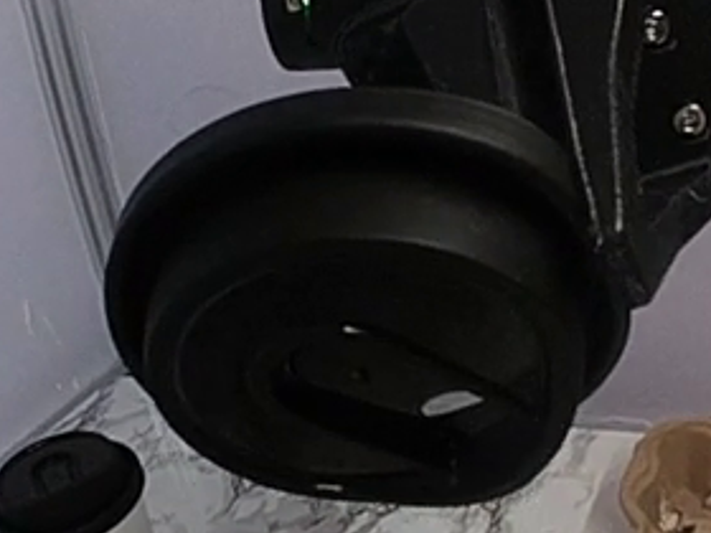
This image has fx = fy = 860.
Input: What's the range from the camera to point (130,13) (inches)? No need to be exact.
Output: 28 inches
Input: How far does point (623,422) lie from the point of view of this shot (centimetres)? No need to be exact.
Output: 65 centimetres
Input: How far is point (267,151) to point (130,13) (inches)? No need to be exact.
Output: 26 inches
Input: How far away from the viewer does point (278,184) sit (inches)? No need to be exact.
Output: 5 inches
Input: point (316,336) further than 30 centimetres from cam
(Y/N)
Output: N
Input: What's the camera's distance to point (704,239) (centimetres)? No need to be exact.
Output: 56 centimetres
